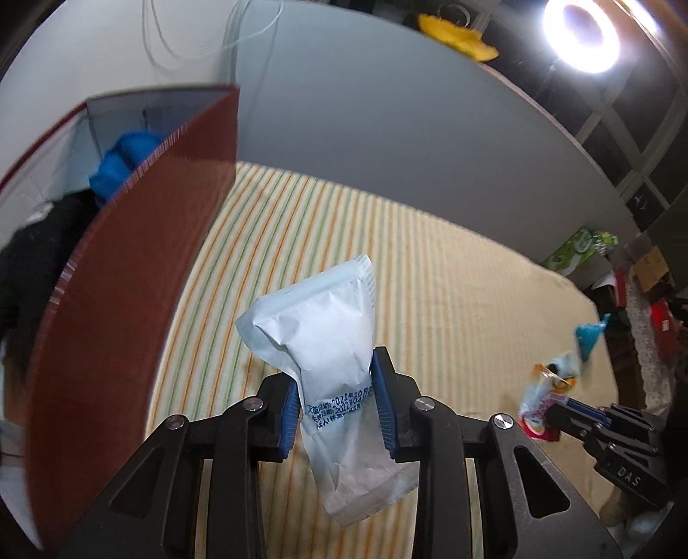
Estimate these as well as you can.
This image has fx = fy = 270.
Is it the case that pixel (166,241) is closer to the camera than pixel (173,436)?
No.

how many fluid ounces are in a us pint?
16 fluid ounces

The red box at (128,275) closer than 8 centimeters to the lens?
No.

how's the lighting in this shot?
it's a bit dim overall, with a bright ring-shaped light glaring at the top right.

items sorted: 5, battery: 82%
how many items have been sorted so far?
5 items have been sorted so far.

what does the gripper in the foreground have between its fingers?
a white packet with blue printing

Find the depth of the white sachet at (318,336). Use centimetres. Just the number.
10.9

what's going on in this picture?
a black gripper is over a striped, cream-coloured surface with a white packet between its jaws, with a reddish-brown-sided bin on the left and another robot arm on the right.

Next, the distance between the white sachet at (318,336) and the red box at (128,275). Use centimetres. Just the number.
10.0

